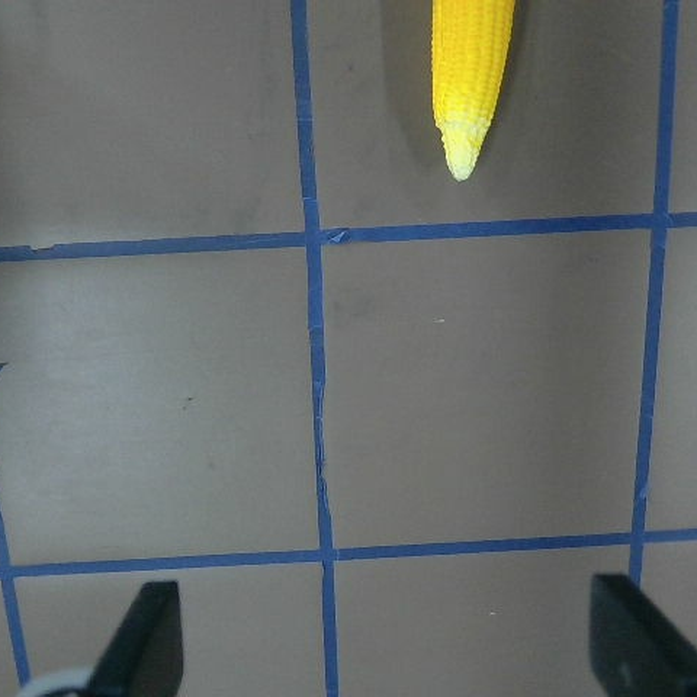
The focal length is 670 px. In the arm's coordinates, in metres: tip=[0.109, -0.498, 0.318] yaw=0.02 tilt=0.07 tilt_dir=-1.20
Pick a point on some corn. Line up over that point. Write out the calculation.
Corn: pixel (471, 29)
Where the gripper would land: (340, 355)
Offset right in the picture: about 0.078 m
Offset up in the picture: about 0.200 m
Picture right, in the arm's axes = (cos(yaw), sin(yaw)) = (cos(0.02), sin(0.02)) = (1.000, 0.020)
Picture up, in the arm's axes = (-sin(yaw), cos(yaw)) = (-0.020, 1.000)
Move = offset right * picture right + offset up * picture up = 0.078 * (1.000, 0.020) + 0.200 * (-0.020, 1.000) = (0.074, 0.202) m
Goal = tip + move = (0.109, -0.498) + (0.074, 0.202) = (0.183, -0.296) m
Distance to move = sqrt(0.074^2 + 0.202^2) = 0.215 m
Already lined up (within 0.02 m)? 0.215 >= 0.02, so no
